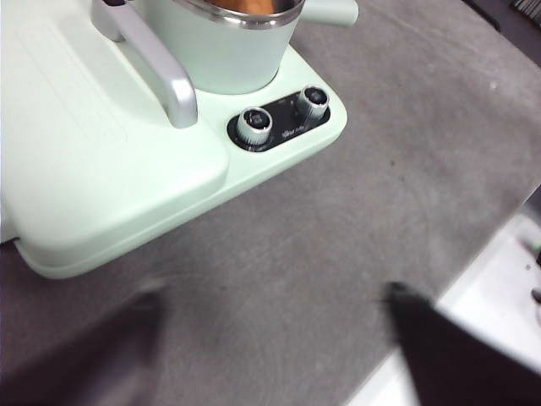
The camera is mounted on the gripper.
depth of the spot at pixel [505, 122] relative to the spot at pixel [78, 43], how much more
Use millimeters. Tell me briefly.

by 310 millimeters

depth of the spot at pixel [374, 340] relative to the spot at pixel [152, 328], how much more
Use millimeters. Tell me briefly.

by 259 millimeters

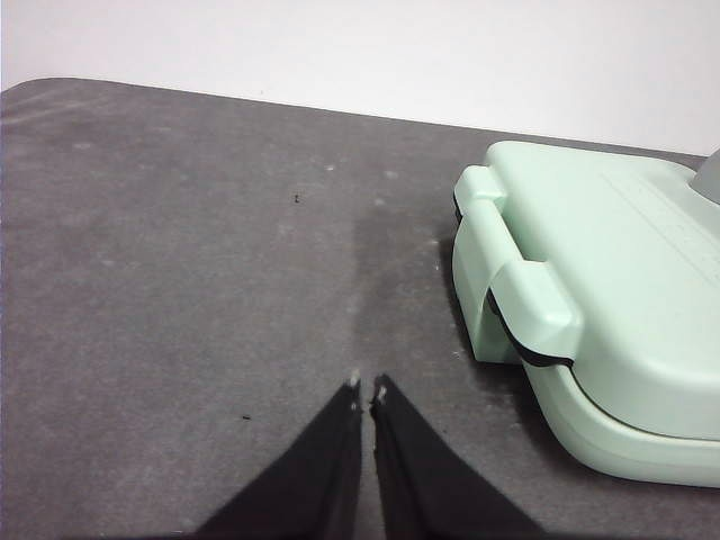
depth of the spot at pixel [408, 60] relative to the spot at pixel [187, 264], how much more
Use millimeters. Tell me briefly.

by 308 millimeters

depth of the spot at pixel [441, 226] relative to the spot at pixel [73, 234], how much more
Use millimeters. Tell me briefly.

by 87 millimeters

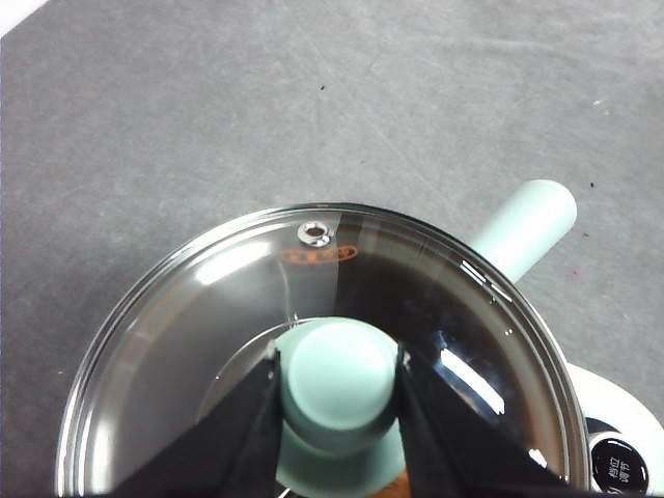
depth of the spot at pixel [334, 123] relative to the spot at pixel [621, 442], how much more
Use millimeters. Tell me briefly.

by 188 millimeters

